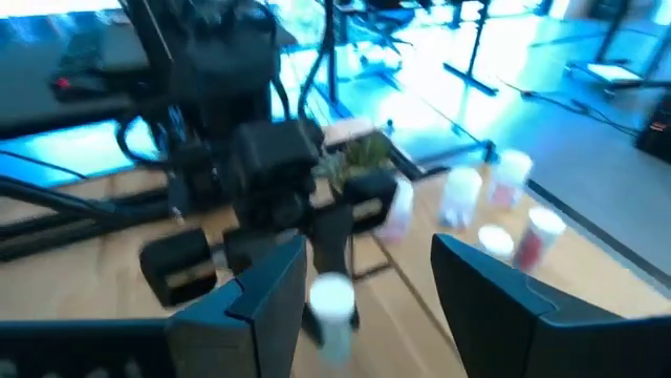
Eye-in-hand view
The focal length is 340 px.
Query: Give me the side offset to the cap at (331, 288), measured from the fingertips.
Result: Left 0.7 inches
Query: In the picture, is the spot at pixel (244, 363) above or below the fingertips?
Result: Below
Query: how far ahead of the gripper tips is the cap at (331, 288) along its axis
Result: Approx. 2.7 inches
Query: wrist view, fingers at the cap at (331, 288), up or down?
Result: Down
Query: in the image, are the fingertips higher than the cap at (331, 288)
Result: Yes
